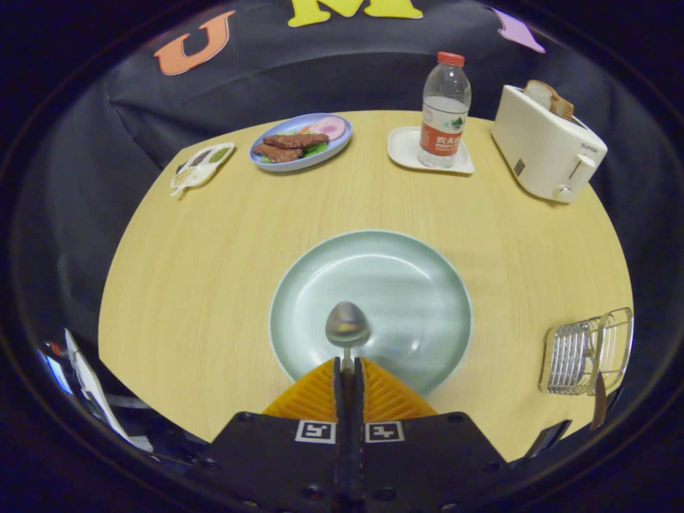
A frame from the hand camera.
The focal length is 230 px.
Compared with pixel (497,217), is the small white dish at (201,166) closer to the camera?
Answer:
Nope
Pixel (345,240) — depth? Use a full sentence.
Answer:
From where the picture was taken, pixel (345,240) is about 25.8 cm away.
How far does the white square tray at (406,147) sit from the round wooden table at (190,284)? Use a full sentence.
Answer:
Measured in 3D, the distance from the round wooden table at (190,284) to the white square tray at (406,147) is 44.9 cm.
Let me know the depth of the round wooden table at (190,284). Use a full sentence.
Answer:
From the viewpoint of this photo, the round wooden table at (190,284) is 29.7 cm away.
